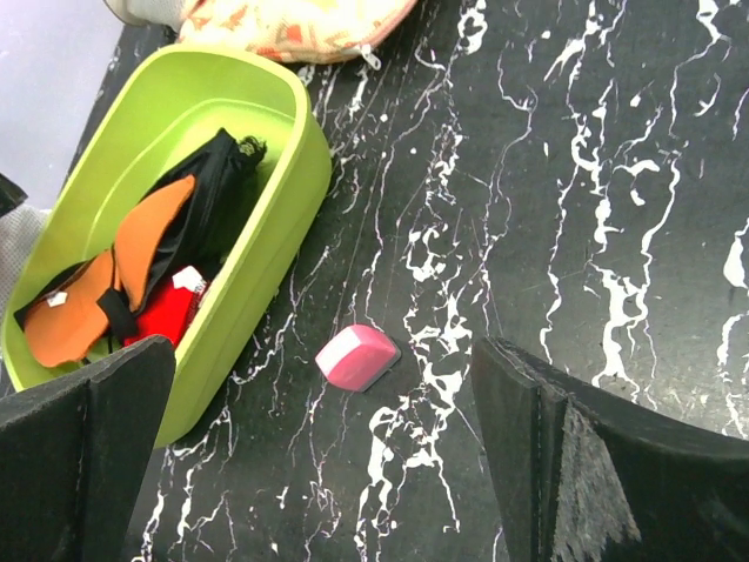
Taken left-right from the claw, the pink cube located at <360, 353> is located 1.7 cm right.
For the fingertips to be even with the pink cube located at <360, 353>, the arm must advance 9.3 cm.
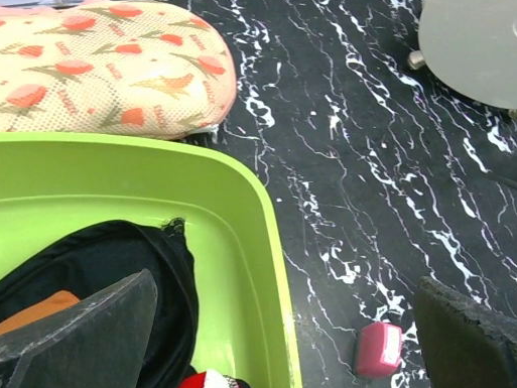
Taken left-right from the claw, the pink cube located at <379, 339> is located 7.7 cm right.
For the fingertips to be even with the pink cube located at <379, 339>, the arm must advance 8.2 cm.
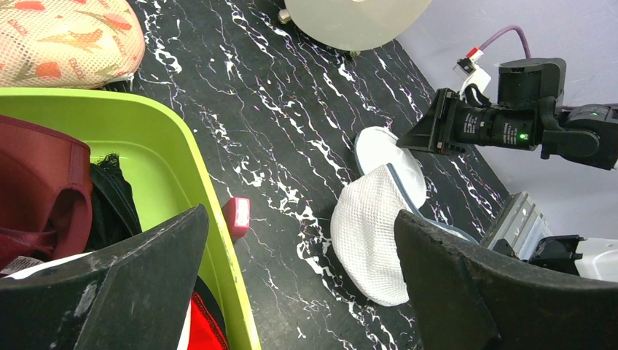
Taken left-right from the claw, the red bra located at <46, 185> is located 17.3 cm left.
For the fingertips to be even with the red bra located at <46, 185>, the arm must advance 4.9 cm.
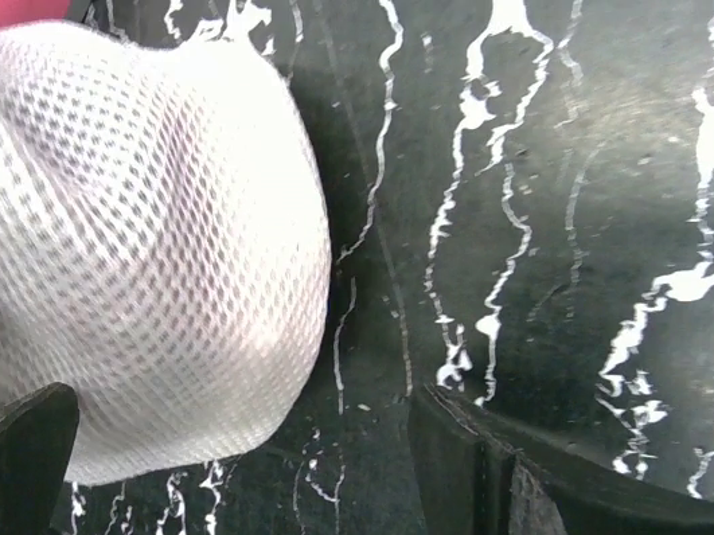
Taken left-right from the claw, the laundry bag located at <59, 214> is located 3.9 cm left.
For the fingertips to be even with the laundry bag located at <59, 214>, the arm must advance 2.1 cm.
